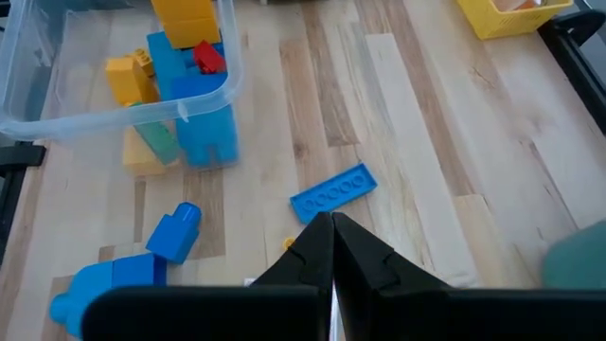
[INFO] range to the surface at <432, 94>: 16.6 in.
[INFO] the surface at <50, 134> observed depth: 10.1 in.
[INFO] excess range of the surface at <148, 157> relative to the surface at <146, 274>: 2.1 in.
